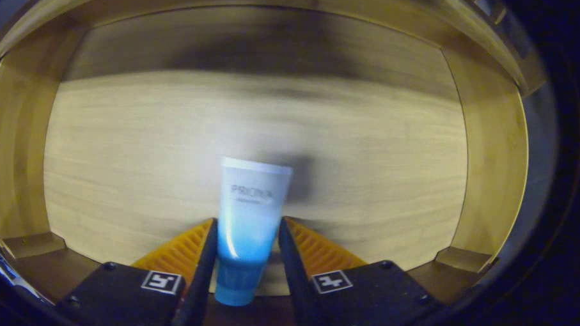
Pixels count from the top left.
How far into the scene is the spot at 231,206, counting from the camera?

Its depth is about 11.9 cm.

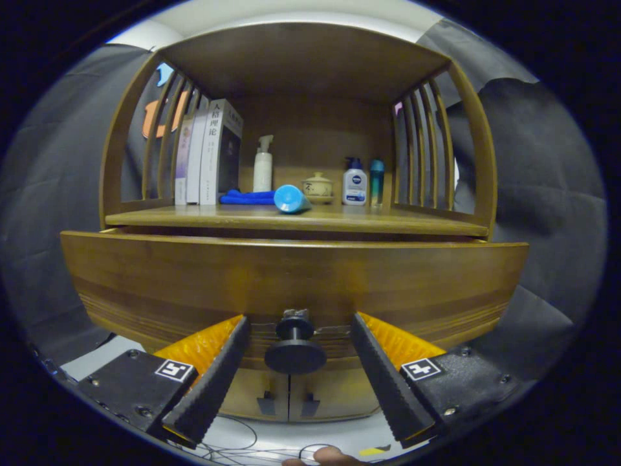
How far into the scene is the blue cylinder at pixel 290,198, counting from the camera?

Its depth is about 21.5 cm.

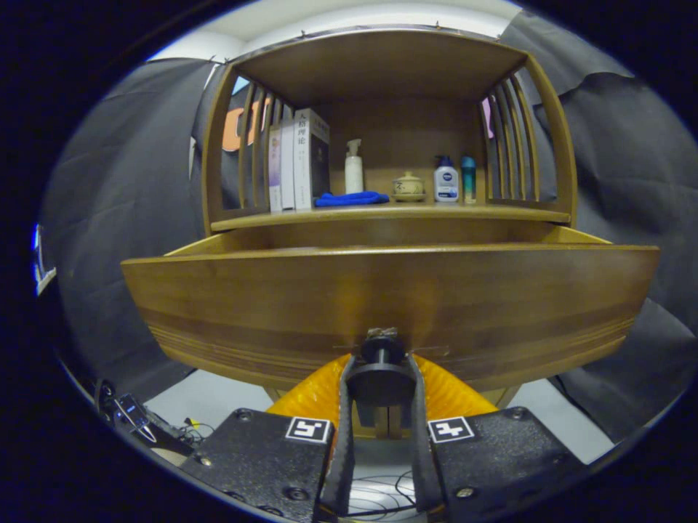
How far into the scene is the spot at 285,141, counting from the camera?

Its depth is about 42.7 cm.

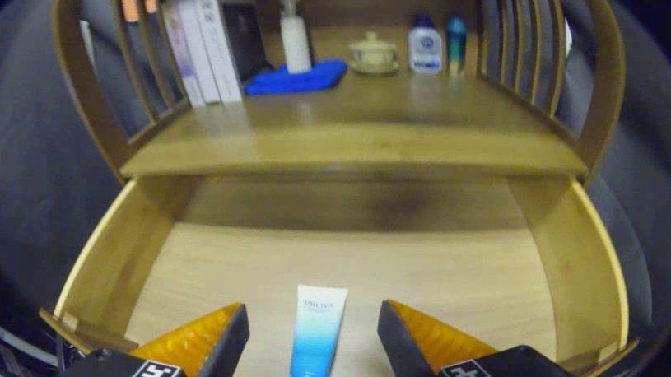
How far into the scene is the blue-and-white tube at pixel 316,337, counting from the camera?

Its depth is about 19.2 cm.

